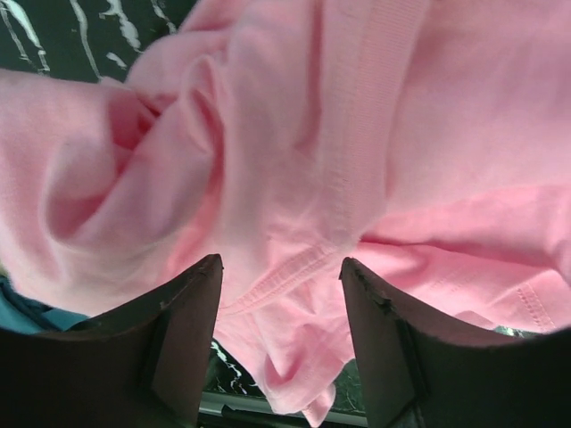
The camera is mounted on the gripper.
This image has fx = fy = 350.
What's the camera depth reading for the surface at (3, 195)? about 0.126 m
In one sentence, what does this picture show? The picture shows two black gripper fingers at a rumpled pink cloth spread over a dark, pale-patterned surface.
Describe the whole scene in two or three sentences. A crumpled pink cloth with stitched edges fills most of the view, lying over a dark surface with pale streaky markings. Two black gripper fingers reach in from the bottom, with a gap between their tips. A bit of teal material shows at the lower left.
Find the distance between the stitched hem at (356, 160) and the camera. about 0.139 m
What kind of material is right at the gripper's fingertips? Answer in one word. Fabric
